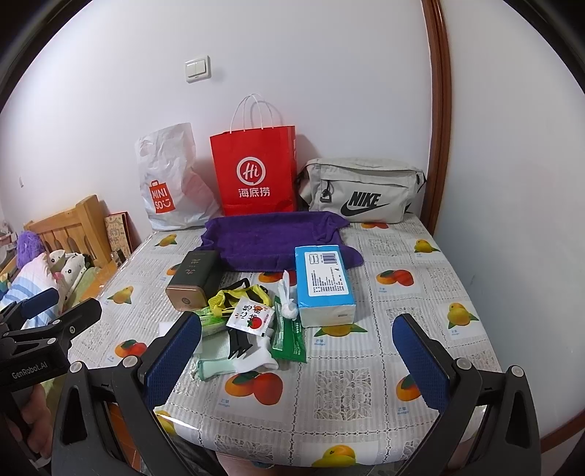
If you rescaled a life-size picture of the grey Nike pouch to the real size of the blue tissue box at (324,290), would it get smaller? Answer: yes
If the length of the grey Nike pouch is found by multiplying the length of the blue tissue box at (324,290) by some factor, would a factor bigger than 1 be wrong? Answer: no
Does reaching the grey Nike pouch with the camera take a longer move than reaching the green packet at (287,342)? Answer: yes
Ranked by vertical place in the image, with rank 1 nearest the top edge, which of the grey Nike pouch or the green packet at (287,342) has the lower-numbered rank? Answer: the grey Nike pouch
